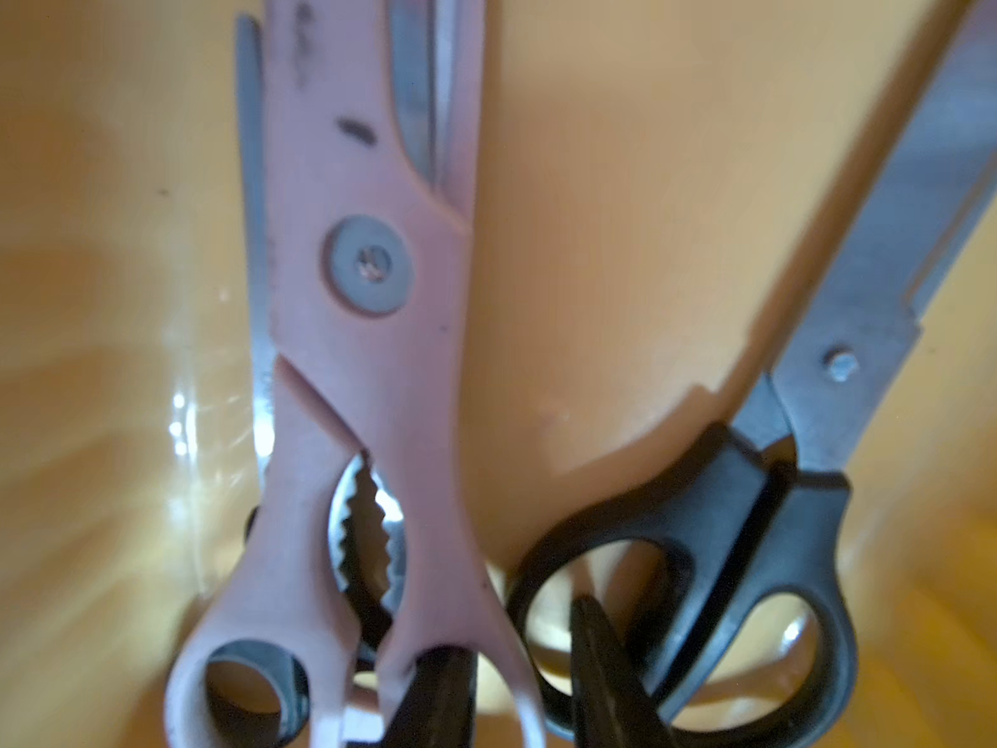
If you want to line up with the black scissors at (742, 522), is it a left or a right move?

right

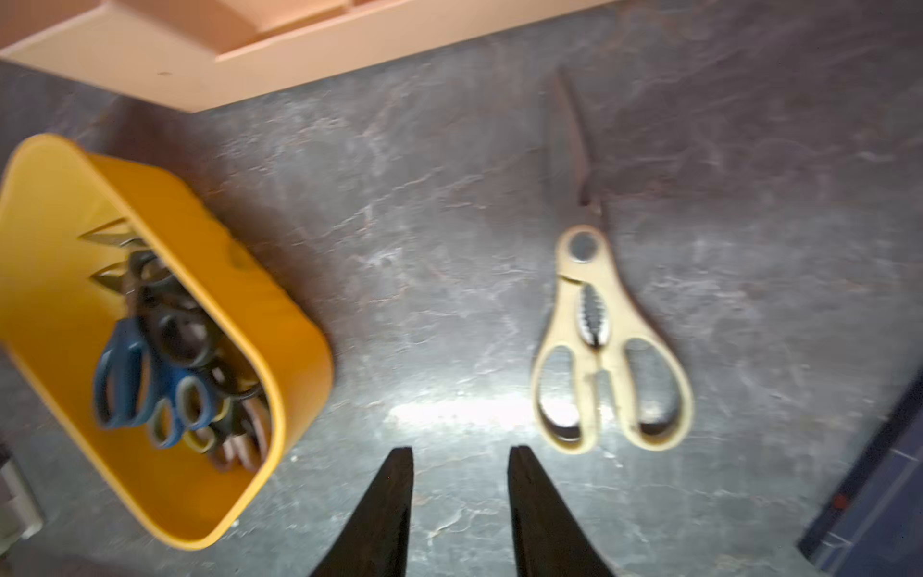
If you want to line up with the yellow storage box at (174, 508), is it a left or a right move?

left

